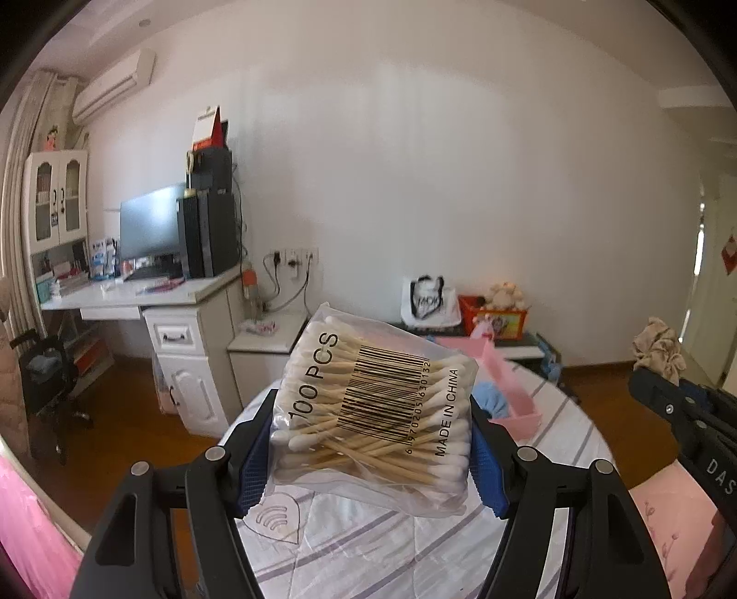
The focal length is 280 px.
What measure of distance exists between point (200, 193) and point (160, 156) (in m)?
0.763

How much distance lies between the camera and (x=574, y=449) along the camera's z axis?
32.4cm

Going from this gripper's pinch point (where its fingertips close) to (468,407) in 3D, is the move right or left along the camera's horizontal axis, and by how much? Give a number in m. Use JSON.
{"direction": "right", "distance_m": 0.036}

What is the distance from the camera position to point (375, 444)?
89 millimetres

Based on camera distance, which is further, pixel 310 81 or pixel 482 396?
pixel 310 81

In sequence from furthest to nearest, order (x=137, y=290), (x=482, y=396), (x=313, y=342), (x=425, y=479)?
(x=137, y=290), (x=482, y=396), (x=313, y=342), (x=425, y=479)

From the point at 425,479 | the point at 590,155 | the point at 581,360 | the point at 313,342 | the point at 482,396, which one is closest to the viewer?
the point at 425,479

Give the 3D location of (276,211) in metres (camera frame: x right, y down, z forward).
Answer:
(-0.512, -0.598, 1.380)

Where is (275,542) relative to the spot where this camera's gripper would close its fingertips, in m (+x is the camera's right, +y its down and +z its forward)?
(-0.102, 0.195, 0.094)

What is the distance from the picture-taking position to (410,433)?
0.092m

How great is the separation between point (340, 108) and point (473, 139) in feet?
2.377

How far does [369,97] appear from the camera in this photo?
1160 millimetres

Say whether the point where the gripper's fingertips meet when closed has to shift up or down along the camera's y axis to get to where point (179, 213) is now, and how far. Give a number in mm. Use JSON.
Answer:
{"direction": "up", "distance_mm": 536}

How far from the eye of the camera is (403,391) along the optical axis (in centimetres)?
9.8

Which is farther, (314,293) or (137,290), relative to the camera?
(314,293)

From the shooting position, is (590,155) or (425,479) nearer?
(425,479)

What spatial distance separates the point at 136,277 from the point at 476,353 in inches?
69.92

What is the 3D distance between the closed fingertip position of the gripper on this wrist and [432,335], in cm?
131.9

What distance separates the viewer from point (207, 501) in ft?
0.172

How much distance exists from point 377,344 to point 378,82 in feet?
5.387

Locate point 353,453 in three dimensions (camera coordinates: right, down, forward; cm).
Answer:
(-0.6, 4.3, 8.8)

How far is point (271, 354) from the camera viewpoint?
124.1cm

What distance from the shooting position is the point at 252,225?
1.400 meters

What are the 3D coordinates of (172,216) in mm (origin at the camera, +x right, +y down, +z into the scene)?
(-1114, -598, 1224)

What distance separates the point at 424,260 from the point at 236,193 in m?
1.096

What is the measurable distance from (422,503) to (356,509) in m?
0.238

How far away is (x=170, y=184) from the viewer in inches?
50.45
